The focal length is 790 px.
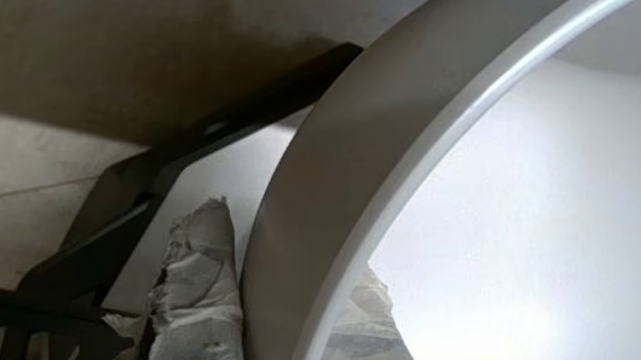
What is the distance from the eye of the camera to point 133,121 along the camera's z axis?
72.0 centimetres

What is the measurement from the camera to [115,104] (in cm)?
71.2

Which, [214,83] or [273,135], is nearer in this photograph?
[273,135]

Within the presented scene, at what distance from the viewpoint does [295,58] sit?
76.5cm

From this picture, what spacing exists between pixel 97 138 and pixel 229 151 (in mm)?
251

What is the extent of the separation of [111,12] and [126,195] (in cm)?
21.4

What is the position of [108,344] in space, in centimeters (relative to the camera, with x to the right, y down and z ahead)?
(-8.7, 6.7, 30.9)

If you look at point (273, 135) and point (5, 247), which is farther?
point (5, 247)

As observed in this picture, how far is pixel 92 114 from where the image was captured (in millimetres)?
706

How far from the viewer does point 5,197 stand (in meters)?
0.694

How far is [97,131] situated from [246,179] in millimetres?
255

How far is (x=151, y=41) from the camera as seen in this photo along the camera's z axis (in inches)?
27.96

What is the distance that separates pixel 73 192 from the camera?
71.4 cm

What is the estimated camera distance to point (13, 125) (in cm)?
68.1

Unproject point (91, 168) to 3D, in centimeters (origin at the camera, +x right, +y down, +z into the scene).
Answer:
(-21.3, -1.2, 71.5)

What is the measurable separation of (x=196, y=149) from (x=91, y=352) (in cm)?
22.6
